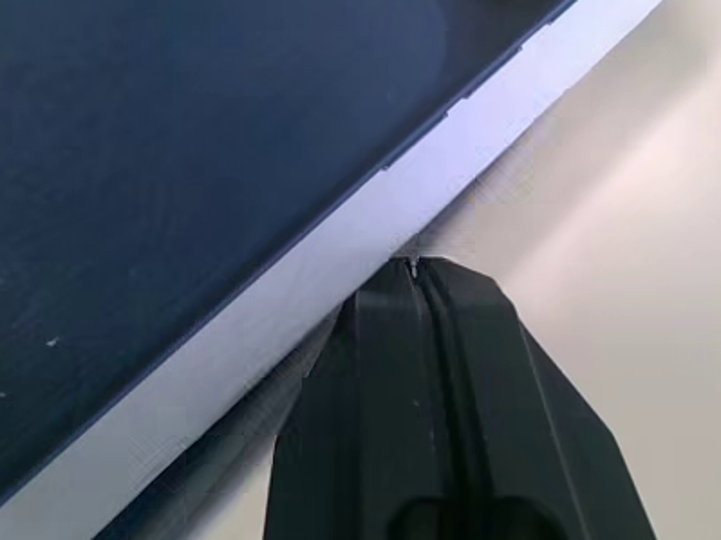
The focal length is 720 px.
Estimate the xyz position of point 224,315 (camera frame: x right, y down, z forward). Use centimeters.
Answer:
(-1.5, 0.5, 8.1)

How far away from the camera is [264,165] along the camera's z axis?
8.6 cm

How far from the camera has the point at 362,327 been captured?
7.7 centimetres

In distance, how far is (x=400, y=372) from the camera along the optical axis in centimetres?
7.0

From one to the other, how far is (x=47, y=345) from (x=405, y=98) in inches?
2.04

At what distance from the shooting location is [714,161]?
147 millimetres

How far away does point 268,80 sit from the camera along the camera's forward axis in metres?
0.086

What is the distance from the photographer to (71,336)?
0.260 feet

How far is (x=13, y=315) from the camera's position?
0.078 metres

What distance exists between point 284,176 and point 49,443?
0.040 meters

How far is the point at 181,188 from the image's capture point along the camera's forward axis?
0.272 ft

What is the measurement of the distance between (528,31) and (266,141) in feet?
0.124

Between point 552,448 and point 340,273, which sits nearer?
point 552,448

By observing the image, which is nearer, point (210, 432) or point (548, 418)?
point (548, 418)

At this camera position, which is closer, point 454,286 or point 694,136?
point 454,286

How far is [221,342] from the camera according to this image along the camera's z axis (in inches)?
3.19

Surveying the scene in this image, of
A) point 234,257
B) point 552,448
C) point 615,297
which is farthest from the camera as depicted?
point 615,297

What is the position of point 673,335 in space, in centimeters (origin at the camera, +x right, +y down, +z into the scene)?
(6.1, 1.3, 14.0)

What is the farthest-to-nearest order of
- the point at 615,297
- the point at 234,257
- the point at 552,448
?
the point at 615,297 → the point at 234,257 → the point at 552,448

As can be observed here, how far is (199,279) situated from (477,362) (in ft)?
0.110

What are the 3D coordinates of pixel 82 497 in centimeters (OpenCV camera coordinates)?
(-3.0, 2.5, 7.8)

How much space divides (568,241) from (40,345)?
0.098 metres

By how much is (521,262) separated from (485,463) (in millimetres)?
79
